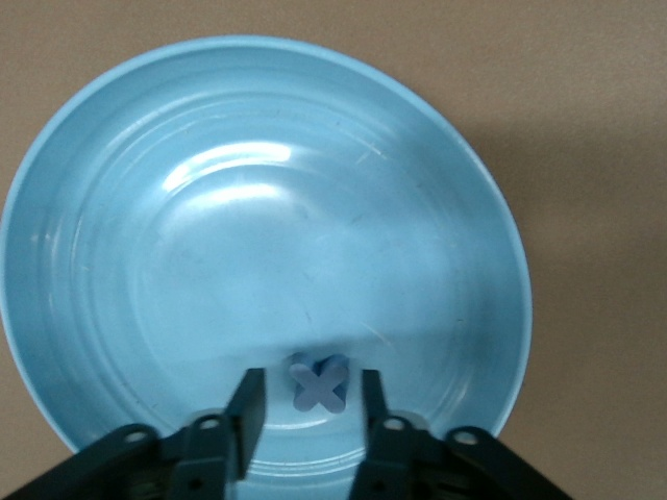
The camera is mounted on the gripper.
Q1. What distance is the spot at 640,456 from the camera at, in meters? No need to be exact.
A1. 0.17

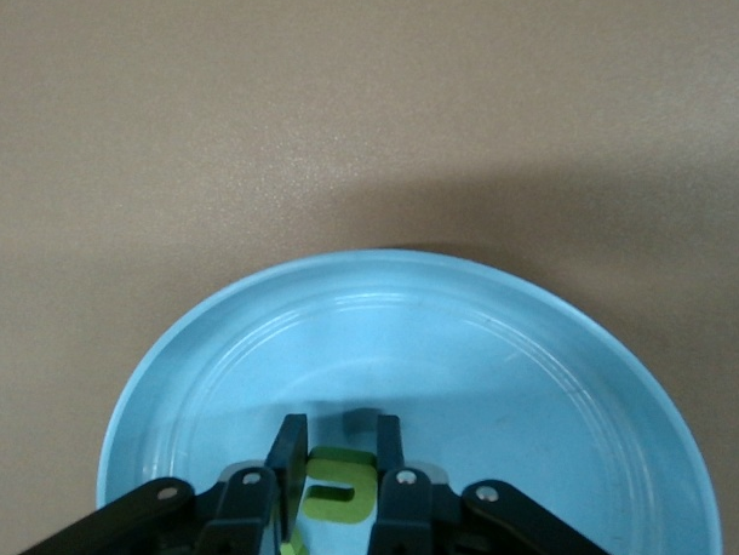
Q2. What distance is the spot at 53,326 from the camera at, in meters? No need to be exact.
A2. 0.18

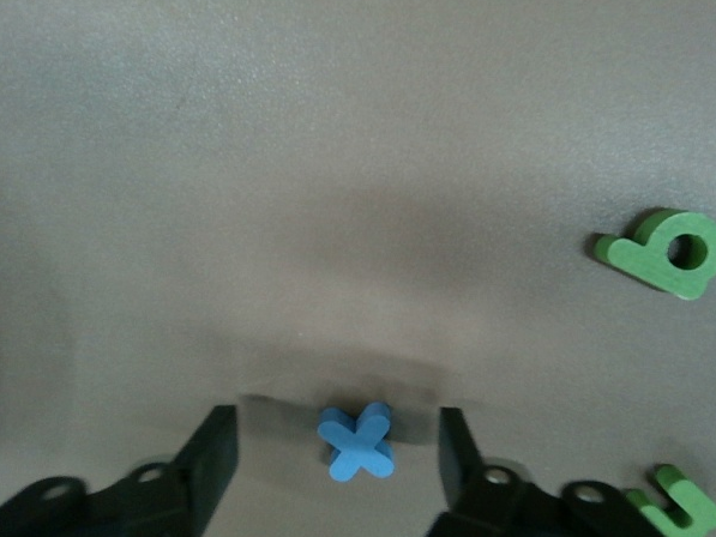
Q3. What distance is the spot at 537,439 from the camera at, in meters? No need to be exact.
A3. 0.16

